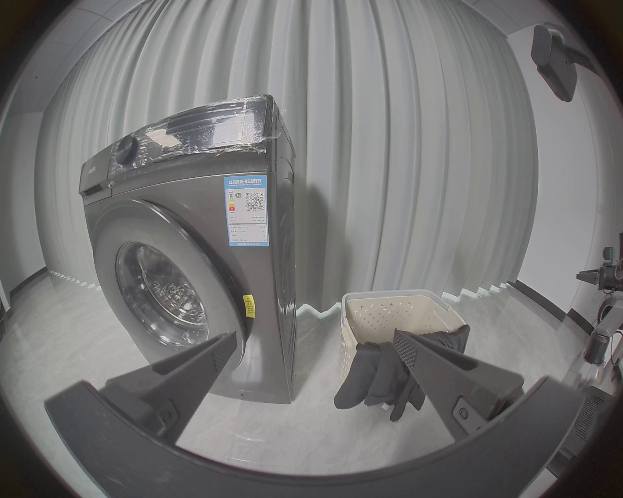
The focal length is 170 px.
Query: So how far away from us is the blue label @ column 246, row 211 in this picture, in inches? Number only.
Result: 9.5
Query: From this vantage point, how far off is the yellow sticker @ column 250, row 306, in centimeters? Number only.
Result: 30.0
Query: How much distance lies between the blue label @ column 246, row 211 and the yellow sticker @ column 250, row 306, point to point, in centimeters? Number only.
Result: 17.7
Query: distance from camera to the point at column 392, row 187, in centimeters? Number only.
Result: 78.4
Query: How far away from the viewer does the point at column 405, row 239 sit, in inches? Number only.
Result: 31.9
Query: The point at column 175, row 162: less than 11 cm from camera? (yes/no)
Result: no
